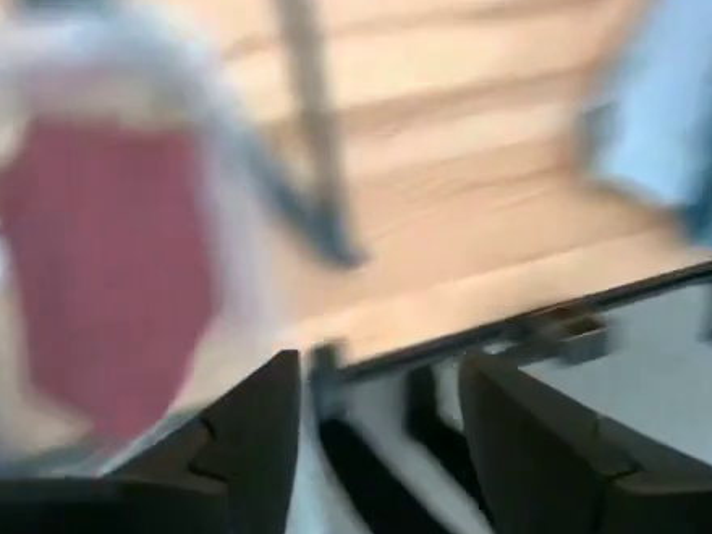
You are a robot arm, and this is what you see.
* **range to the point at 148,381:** 344 mm
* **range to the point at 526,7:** 351 mm
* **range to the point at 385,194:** 358 mm
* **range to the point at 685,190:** 414 mm
